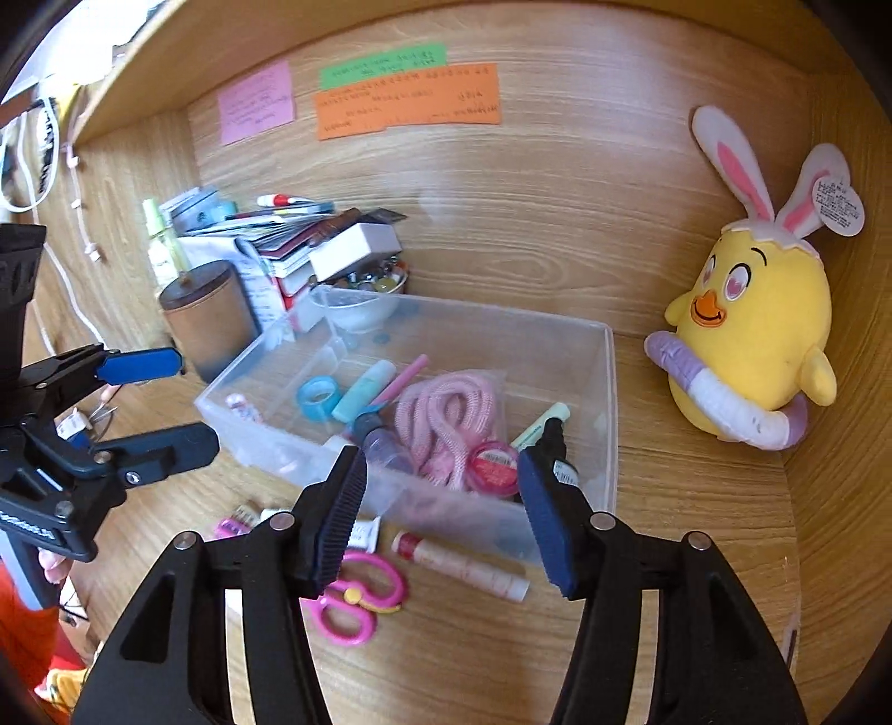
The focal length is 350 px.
Q: The blue tape roll — how wide is it in reality? Reply in plain English.
A: I'd estimate 1.6 inches.
Q: Pick the farther one: the red tin or the blue tape roll. Reply in plain English.
A: The blue tape roll, it's more distant.
Q: Tell which is farther away: the brown lidded mug or the red-capped stick. Reply in plain English.
A: Farther: the brown lidded mug
Q: Please compute the straight-line distance between the blue tape roll at (319, 397) and the red-capped stick at (463, 564). Reply in plain English.
A: About 7.1 inches apart.
